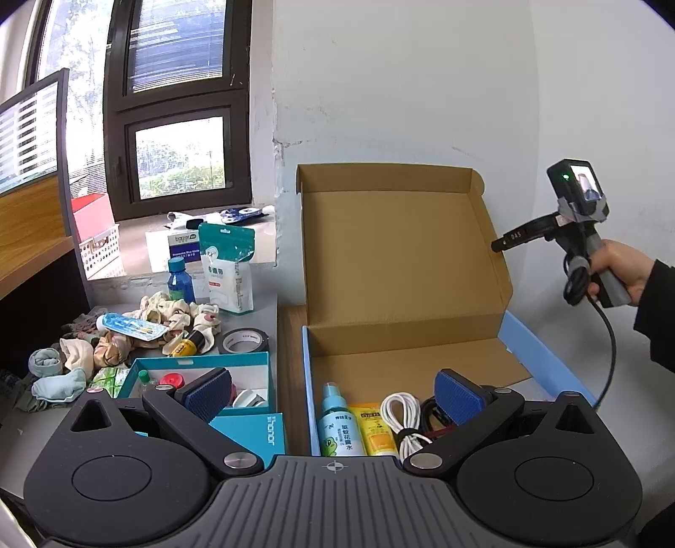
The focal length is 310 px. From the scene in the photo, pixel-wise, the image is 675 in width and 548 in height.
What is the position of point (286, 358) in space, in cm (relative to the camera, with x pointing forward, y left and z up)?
(45.3, 7.2, -9.6)

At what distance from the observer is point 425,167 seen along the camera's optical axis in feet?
1.740

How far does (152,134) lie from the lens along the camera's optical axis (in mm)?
1199

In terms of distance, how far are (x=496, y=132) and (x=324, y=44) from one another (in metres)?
0.394

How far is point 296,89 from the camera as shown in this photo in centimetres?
46.8

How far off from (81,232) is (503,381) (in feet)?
2.746

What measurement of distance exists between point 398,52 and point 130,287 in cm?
70.8

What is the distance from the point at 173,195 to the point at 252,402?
4.527 feet

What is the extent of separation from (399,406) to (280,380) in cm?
15.8

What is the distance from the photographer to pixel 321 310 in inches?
17.79

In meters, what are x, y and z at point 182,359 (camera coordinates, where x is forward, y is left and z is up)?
(0.312, 0.168, -0.073)

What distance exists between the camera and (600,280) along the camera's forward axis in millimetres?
258

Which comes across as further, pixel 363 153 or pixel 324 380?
pixel 363 153

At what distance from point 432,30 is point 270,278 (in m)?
0.609

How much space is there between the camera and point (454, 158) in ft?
1.842

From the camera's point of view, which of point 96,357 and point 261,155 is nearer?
point 96,357

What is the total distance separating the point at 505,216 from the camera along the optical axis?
0.629 meters

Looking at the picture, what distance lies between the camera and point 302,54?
1.442ft

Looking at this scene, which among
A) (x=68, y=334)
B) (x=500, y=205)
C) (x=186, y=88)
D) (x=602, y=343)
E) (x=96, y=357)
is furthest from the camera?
(x=186, y=88)

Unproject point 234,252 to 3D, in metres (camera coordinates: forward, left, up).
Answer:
(0.476, 0.159, 0.064)

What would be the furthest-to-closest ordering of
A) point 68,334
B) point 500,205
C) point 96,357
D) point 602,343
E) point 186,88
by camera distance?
point 186,88 > point 500,205 > point 602,343 > point 68,334 > point 96,357

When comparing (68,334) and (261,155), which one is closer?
(68,334)

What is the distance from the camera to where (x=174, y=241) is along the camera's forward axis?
578mm
